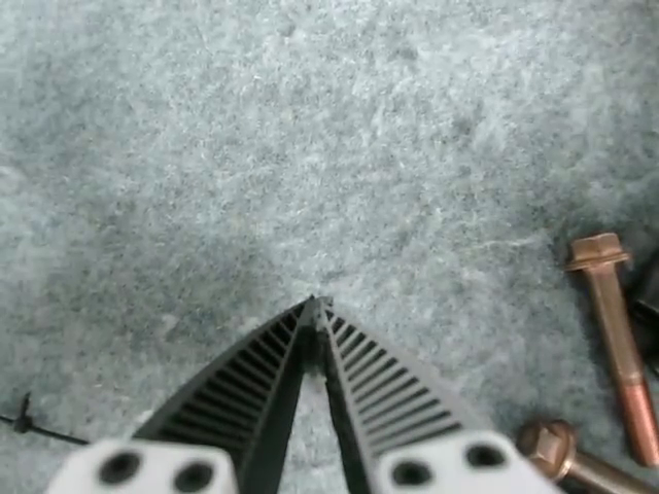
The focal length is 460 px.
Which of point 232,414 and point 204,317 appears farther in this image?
point 204,317

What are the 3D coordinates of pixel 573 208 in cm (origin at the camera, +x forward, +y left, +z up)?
(16.5, -8.6, 1.4)

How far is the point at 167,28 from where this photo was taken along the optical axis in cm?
19.1

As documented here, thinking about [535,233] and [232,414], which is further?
[535,233]

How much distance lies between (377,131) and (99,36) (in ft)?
0.40

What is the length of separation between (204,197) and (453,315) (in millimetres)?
101

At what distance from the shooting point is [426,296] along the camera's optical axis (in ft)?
0.54

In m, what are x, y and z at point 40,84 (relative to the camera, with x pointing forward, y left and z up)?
(0.191, 0.119, 0.067)

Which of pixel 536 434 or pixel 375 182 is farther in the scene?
pixel 375 182

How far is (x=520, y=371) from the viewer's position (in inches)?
6.17

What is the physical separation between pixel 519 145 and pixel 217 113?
11.5cm

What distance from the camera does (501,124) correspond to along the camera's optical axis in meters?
0.17

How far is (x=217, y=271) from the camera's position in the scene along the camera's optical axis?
17.1cm

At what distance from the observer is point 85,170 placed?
18.2 cm

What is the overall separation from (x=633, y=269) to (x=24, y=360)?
0.719ft

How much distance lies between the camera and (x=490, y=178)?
0.555 ft

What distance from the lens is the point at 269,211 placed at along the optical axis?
173 mm
